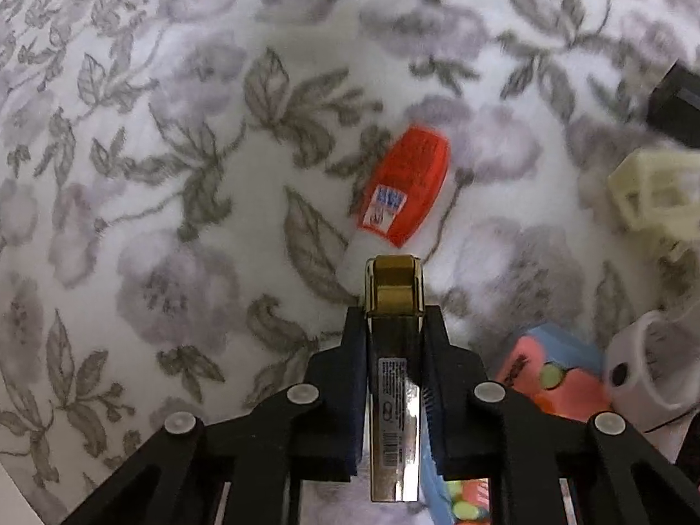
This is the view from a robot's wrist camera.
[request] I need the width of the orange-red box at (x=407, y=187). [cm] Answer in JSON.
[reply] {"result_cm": 2.9}
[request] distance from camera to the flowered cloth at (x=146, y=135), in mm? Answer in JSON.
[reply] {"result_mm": 192}
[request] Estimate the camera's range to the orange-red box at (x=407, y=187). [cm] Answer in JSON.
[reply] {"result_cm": 16.1}
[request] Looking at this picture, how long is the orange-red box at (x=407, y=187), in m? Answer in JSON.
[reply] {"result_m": 0.052}
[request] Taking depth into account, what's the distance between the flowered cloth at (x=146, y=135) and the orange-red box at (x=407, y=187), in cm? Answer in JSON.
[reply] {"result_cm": 15.3}
